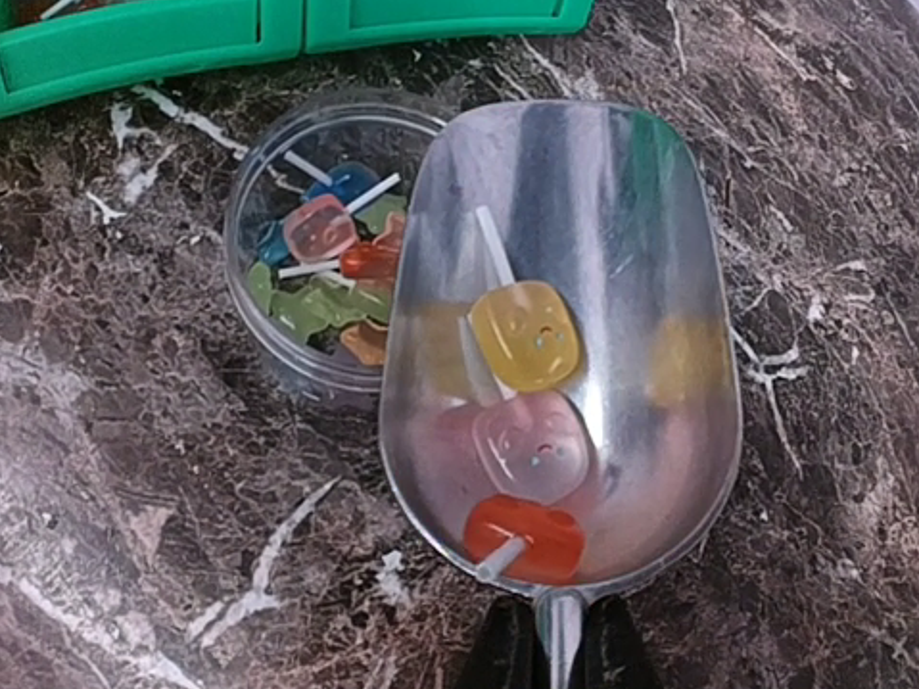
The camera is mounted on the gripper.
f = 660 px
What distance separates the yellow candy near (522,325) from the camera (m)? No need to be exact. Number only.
0.11
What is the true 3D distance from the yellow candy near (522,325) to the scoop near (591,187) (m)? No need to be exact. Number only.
0.03
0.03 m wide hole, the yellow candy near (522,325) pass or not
yes
